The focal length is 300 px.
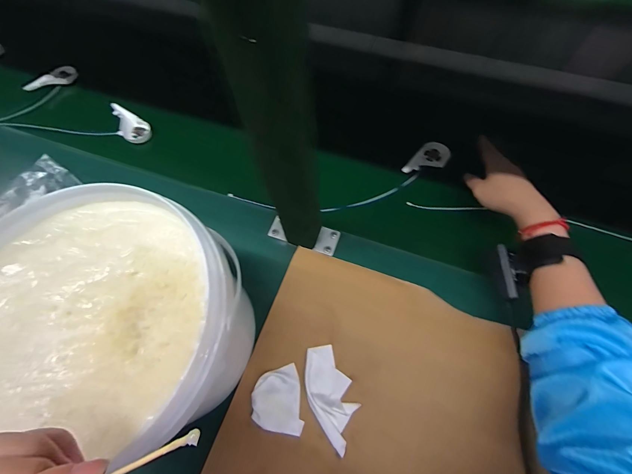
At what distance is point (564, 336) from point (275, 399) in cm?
30.3

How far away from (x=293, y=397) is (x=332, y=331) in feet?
0.293

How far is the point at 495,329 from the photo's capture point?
36.8 centimetres

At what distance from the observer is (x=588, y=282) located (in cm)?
30.0

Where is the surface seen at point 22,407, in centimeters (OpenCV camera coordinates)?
(-20.4, 11.8, 20.9)

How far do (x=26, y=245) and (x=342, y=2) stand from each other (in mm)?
1187

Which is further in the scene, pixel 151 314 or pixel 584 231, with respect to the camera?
pixel 584 231

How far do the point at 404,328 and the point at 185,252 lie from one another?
28.4 centimetres

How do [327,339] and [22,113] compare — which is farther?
[22,113]

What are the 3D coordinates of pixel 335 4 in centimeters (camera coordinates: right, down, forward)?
(6.7, -81.2, 104.8)

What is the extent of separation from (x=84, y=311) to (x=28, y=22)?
0.862 meters

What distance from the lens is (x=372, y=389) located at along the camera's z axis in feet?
1.207

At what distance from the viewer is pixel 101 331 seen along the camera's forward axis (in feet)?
0.751

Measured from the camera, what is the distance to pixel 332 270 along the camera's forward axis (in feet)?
1.344

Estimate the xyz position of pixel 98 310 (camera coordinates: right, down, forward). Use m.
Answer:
(-0.171, 0.058, 0.236)

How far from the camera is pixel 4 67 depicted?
700 millimetres

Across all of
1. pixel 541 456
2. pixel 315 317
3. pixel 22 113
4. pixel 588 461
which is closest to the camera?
pixel 588 461

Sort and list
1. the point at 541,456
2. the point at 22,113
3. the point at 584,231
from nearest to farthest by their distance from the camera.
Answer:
the point at 541,456
the point at 584,231
the point at 22,113

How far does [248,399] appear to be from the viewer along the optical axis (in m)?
0.354

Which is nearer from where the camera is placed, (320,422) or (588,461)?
(588,461)

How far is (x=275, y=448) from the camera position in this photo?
1.109 feet

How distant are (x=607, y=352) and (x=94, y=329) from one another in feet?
1.371

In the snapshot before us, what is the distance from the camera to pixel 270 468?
0.332 meters
